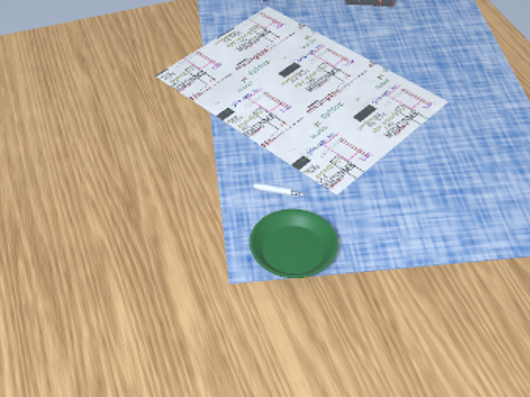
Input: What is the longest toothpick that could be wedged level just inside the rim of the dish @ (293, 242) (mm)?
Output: 82 mm
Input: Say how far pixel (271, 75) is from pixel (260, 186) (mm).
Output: 198 mm
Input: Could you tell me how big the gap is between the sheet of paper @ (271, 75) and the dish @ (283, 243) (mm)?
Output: 50 mm
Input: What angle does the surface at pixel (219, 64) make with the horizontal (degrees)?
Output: 0°
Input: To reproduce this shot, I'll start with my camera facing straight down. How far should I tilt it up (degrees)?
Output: 42°
